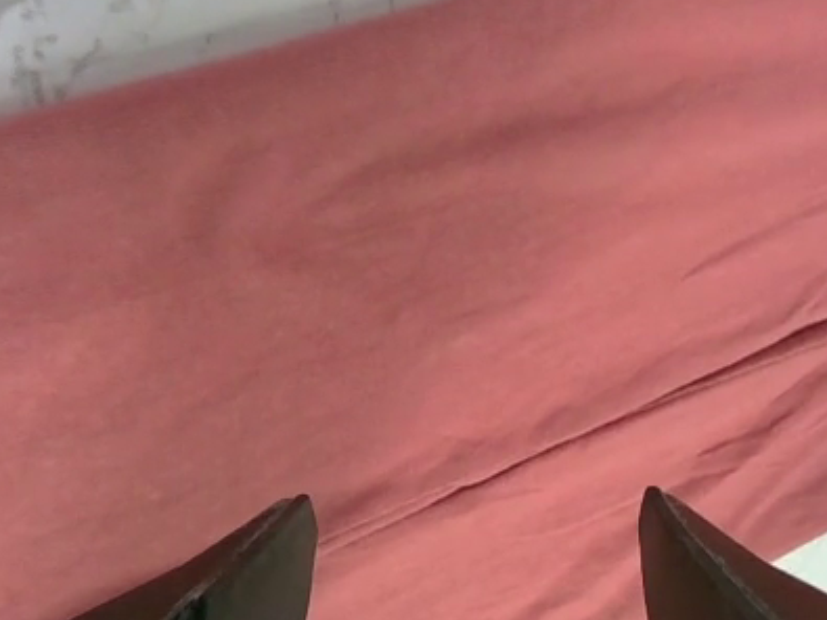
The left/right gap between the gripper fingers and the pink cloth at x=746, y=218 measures 0.081 m right.
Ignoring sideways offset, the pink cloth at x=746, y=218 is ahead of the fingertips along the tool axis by 0.117 m.
